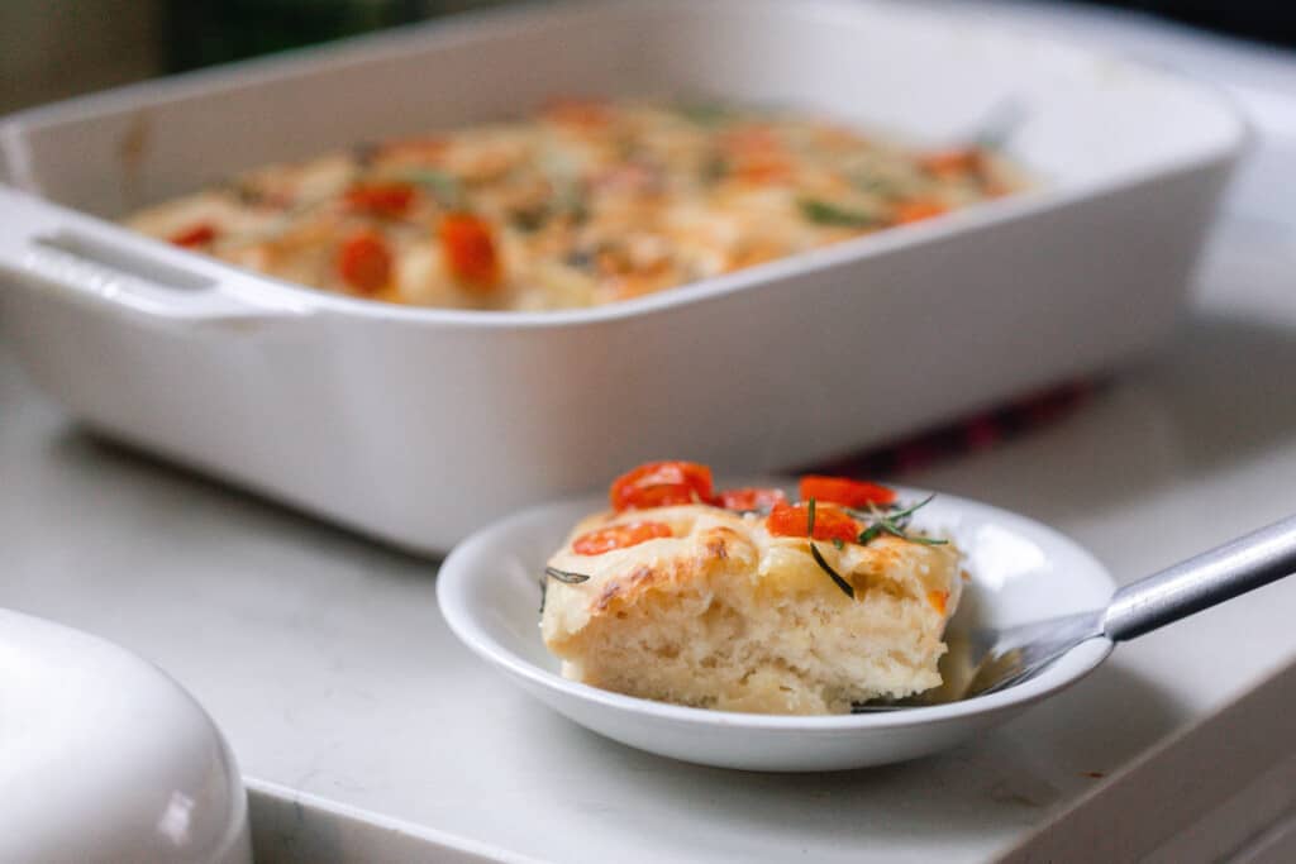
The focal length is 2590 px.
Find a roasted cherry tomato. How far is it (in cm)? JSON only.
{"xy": [661, 486], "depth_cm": 59.0}
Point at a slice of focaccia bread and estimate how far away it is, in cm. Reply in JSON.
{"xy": [748, 607], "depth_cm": 54.4}
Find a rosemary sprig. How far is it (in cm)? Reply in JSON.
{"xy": [894, 524], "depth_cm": 56.8}
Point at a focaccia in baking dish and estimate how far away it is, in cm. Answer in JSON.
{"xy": [575, 204], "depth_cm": 79.9}
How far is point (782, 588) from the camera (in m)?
0.541
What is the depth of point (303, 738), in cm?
57.8
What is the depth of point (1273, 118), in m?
0.966
